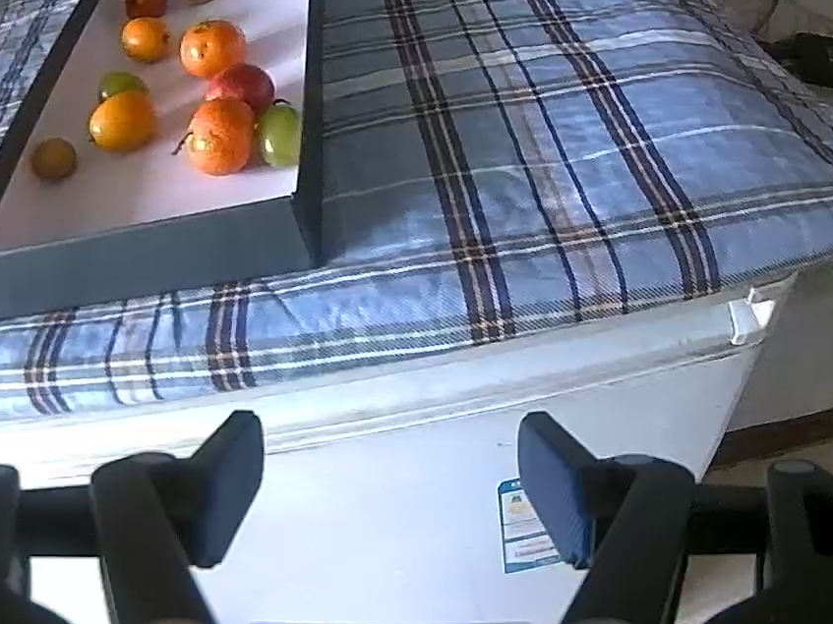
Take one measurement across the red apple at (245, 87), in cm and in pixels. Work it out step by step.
True span ≈ 3.4 cm
Opposite edges: (214, 76), (274, 98)
Apparent span = sqrt((274 - 214)^2 + (98 - 76)^2) = 64 px
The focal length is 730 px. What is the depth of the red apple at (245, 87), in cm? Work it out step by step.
Distance from the camera = focal length * true span / apparent span = 730 * 3.4 / 64 = 38.8 cm
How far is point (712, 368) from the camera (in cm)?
32.5
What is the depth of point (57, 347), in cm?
29.6
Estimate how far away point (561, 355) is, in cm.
30.1
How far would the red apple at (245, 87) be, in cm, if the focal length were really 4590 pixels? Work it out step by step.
Distance from the camera = focal length * true span / apparent span = 4590 * 3.4 / 64 = 243.8 cm
